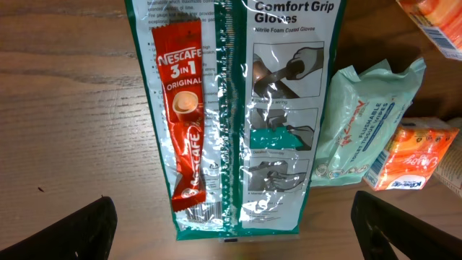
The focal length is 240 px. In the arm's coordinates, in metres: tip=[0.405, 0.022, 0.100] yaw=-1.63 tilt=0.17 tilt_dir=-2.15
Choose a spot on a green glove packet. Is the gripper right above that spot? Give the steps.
Green glove packet: pixel (278, 108)
Going straight down, the gripper lands at: (210, 112)
Offset right in the image ≈ 0.050 m
Offset up in the image ≈ 0.004 m
Image right, in the arm's axes = (cos(yaw), sin(yaw)) = (cos(-1.63), sin(-1.63)) = (-0.059, -0.998)
Image up, in the arm's axes = (-sin(yaw), cos(yaw)) = (0.998, -0.059)
Move = offset right * image right + offset up * image up = 0.050 * (-0.059, -0.998) + 0.004 * (0.998, -0.059) = (0.001, -0.050) m
Goal = tip + move = (0.405, 0.022) + (0.001, -0.050) = (0.406, -0.028) m
Distance to move = sqrt(0.001^2 + (-0.050)^2) = 0.050 m
Lined up (within 0.02 m)? 0.050 >= 0.02, so no
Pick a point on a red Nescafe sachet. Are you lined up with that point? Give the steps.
Red Nescafe sachet: pixel (183, 115)
Going straight down, the gripper lands at: (210, 112)
Offset right in the image ≈ -0.020 m
Offset up in the image ≈ 0.003 m
Image right, in the arm's axes = (cos(yaw), sin(yaw)) = (cos(-1.63), sin(-1.63)) = (-0.059, -0.998)
Image up, in the arm's axes = (-sin(yaw), cos(yaw)) = (0.998, -0.059)
Move = offset right * image right + offset up * image up = -0.020 * (-0.059, -0.998) + 0.003 * (0.998, -0.059) = (0.004, 0.020) m
Goal = tip + move = (0.405, 0.022) + (0.004, 0.020) = (0.409, 0.042) m
Distance to move = sqrt(0.004^2 + 0.020^2) = 0.02040 m
Lined up (within 0.02 m)? 0.02040 >= 0.02, so no
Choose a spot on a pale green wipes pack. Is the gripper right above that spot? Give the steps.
Pale green wipes pack: pixel (364, 123)
Going straight down, the gripper lands at: (210, 112)
Offset right in the image ≈ 0.119 m
Offset up in the image ≈ -0.009 m
Image right, in the arm's axes = (cos(yaw), sin(yaw)) = (cos(-1.63), sin(-1.63)) = (-0.059, -0.998)
Image up, in the arm's axes = (-sin(yaw), cos(yaw)) = (0.998, -0.059)
Move = offset right * image right + offset up * image up = 0.119 * (-0.059, -0.998) + (-0.009) * (0.998, -0.059) = (-0.016, -0.118) m
Goal = tip + move = (0.405, 0.022) + (-0.016, -0.118) = (0.389, -0.096) m
Distance to move = sqrt((-0.016)^2 + (-0.118)^2) = 0.119 m
Lined up (within 0.02 m)? 0.119 >= 0.02, so no
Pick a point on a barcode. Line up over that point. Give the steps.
Barcode: pixel (209, 211)
Going straight down, the gripper lands at: (210, 112)
Offset right in the image ≈ -0.005 m
Offset up in the image ≈ -0.111 m
Image right, in the arm's axes = (cos(yaw), sin(yaw)) = (cos(-1.63), sin(-1.63)) = (-0.059, -0.998)
Image up, in the arm's axes = (-sin(yaw), cos(yaw)) = (0.998, -0.059)
Move = offset right * image right + offset up * image up = -0.005 * (-0.059, -0.998) + (-0.111) * (0.998, -0.059) = (-0.110, 0.012) m
Goal = tip + move = (0.405, 0.022) + (-0.110, 0.012) = (0.295, 0.034) m
Distance to move = sqrt((-0.110)^2 + 0.012^2) = 0.111 m
Lined up before moving (within 0.02 m)? 0.111 >= 0.02, so no
